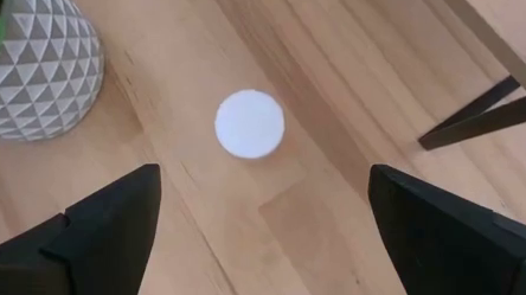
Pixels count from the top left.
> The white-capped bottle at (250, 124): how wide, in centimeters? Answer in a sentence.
The estimated width of the white-capped bottle at (250, 124) is 4.5 centimeters.
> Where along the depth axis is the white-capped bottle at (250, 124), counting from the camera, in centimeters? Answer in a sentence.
In this image, the depth of the white-capped bottle at (250, 124) is roughly 24.8 centimeters.
